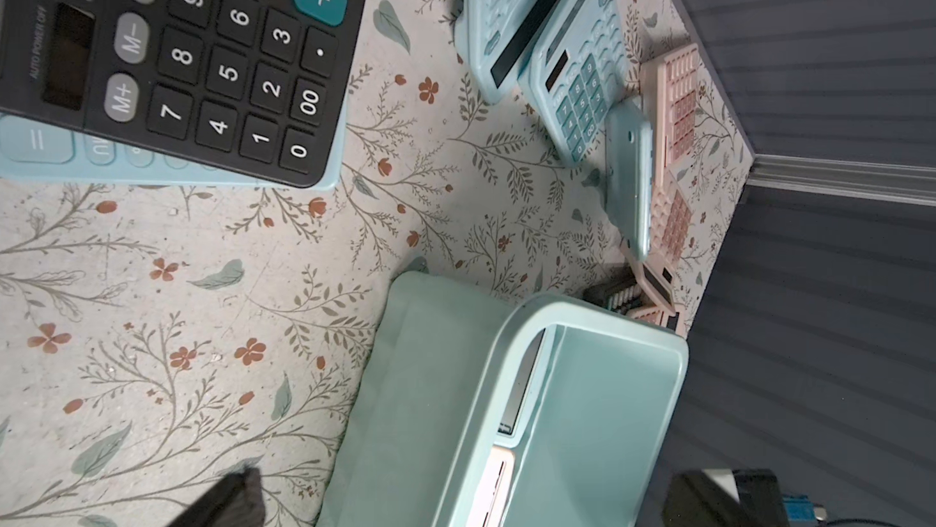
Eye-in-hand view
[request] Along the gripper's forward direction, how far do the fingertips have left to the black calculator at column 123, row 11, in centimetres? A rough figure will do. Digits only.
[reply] 12
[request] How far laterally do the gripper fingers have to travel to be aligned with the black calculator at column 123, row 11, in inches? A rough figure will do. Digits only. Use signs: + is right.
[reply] -5
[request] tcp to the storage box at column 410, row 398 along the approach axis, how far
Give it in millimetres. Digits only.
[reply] 128
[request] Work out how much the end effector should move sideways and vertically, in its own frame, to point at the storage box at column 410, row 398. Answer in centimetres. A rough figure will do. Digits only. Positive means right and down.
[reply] (-3, 10)
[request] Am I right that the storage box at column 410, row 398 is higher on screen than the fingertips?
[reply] yes
